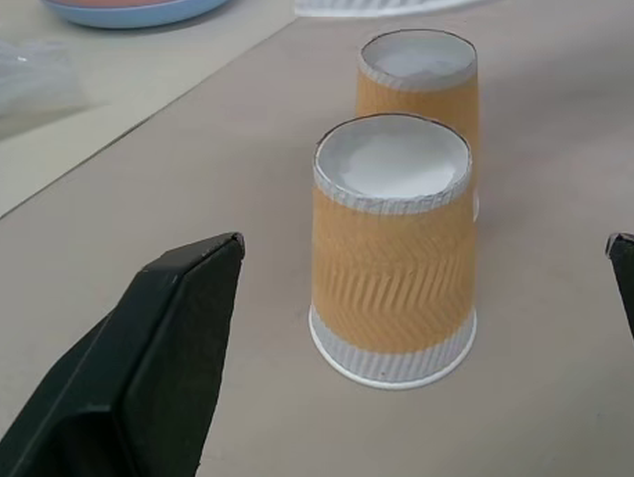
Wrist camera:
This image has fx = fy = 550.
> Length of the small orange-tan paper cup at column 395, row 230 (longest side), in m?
0.102 meters
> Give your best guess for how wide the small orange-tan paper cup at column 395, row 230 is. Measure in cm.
5.7 centimeters
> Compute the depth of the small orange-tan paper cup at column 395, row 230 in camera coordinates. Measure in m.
0.169 meters
